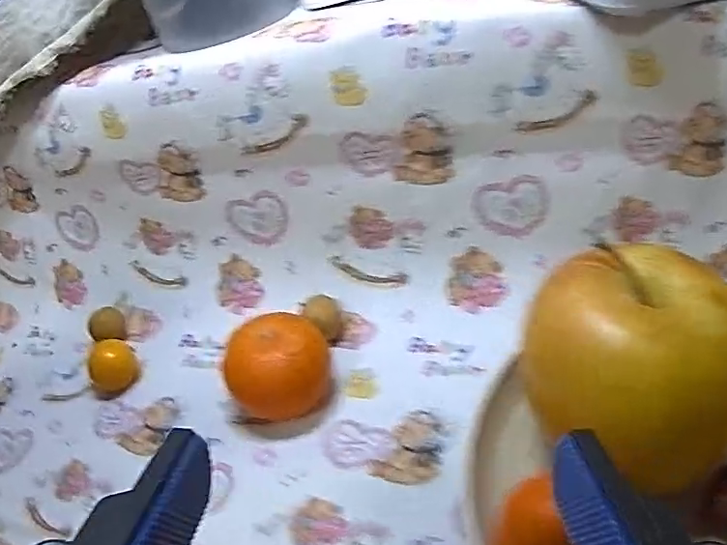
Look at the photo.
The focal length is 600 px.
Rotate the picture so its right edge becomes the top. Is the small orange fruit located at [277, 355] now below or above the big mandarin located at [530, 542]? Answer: below
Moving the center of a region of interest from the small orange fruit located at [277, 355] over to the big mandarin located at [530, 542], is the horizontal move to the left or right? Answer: right
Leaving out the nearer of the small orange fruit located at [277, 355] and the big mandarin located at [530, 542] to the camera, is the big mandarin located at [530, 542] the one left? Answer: no
